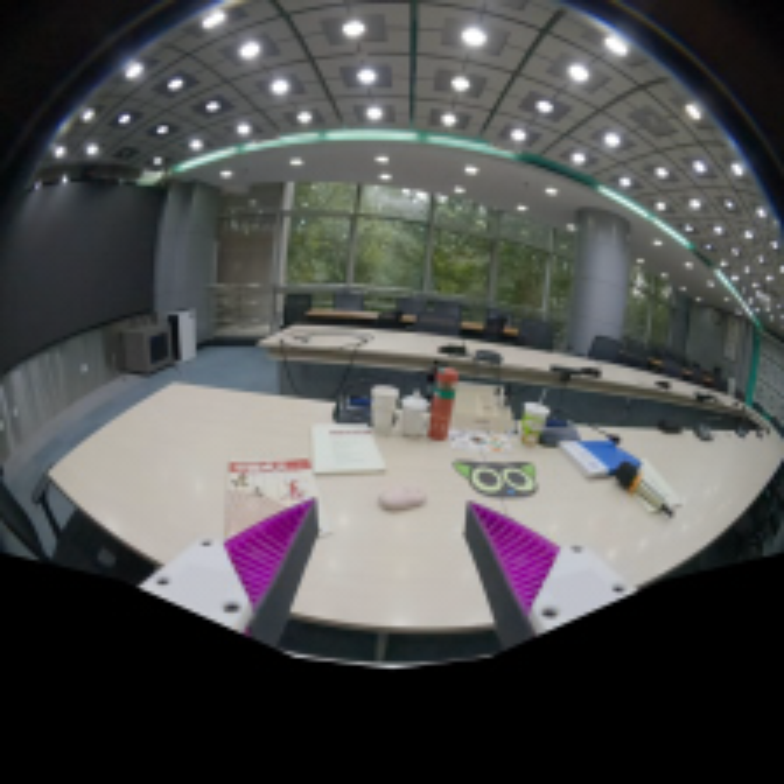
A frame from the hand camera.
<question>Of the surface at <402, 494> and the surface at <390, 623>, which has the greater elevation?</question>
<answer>The surface at <402, 494>.</answer>
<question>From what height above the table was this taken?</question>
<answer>About 17.9 inches.</answer>
